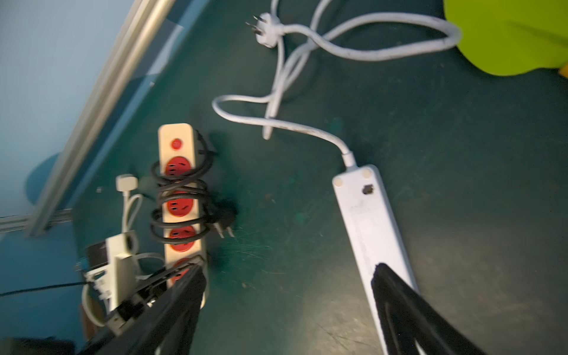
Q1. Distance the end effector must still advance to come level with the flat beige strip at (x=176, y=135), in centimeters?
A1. about 20.1 cm

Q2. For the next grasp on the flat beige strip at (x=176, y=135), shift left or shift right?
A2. left

